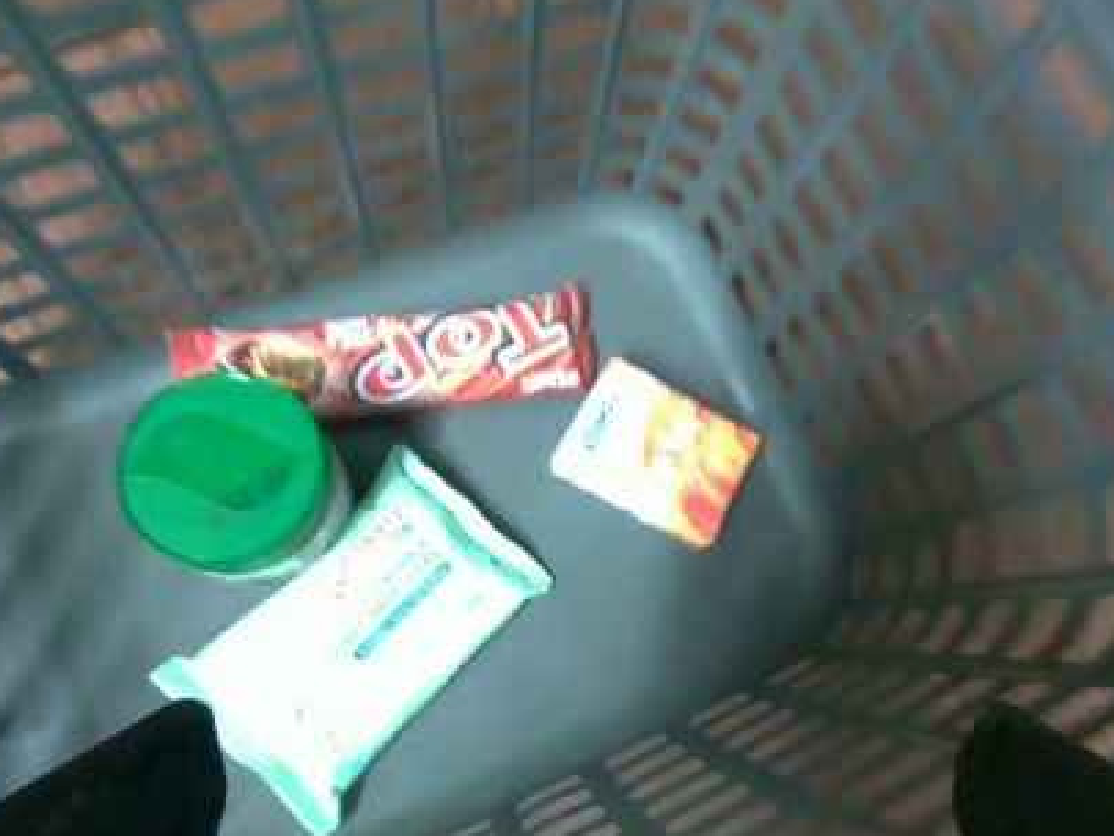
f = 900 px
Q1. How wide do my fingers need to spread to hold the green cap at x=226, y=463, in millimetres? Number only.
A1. 68

